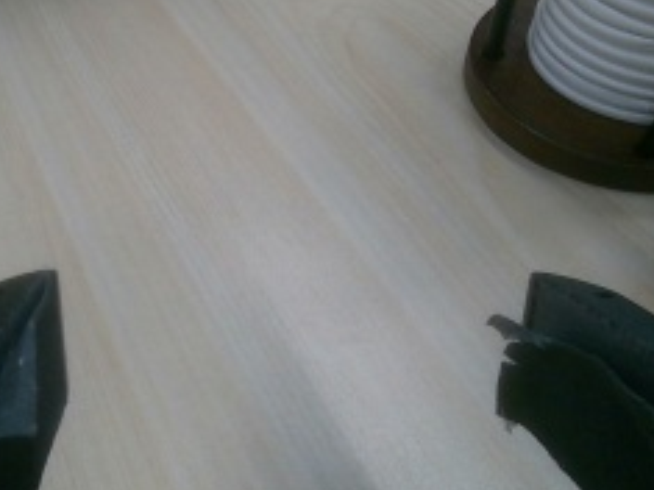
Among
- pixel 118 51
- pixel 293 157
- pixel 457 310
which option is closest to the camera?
pixel 457 310

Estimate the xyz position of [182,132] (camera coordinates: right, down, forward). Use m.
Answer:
(-0.055, -0.043, 0.226)

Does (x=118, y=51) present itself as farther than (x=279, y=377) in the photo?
Yes

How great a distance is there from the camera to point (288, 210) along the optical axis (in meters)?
0.206

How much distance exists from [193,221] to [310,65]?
92 mm

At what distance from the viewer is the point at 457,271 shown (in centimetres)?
19.5

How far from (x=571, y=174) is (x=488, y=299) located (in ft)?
0.198

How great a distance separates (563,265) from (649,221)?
3.6cm

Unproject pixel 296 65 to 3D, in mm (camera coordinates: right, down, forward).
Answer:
(-13, -74, 253)

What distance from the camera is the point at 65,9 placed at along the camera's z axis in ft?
0.895

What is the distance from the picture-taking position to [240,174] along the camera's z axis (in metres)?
0.215

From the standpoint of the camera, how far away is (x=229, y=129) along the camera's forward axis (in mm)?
229

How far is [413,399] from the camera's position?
16.8cm

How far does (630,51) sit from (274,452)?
0.532 ft

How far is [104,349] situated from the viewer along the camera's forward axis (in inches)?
6.72

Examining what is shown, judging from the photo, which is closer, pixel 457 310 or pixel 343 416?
pixel 343 416

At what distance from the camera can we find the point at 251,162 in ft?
0.718

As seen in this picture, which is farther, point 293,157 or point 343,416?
point 293,157

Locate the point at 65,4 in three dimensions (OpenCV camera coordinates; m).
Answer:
(-0.124, -0.115, 0.275)

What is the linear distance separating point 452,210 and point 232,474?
11.2 centimetres

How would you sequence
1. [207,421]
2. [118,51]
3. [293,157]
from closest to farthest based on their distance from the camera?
[207,421] → [293,157] → [118,51]

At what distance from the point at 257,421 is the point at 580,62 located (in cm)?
15.8

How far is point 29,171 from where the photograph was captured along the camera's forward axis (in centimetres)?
21.1
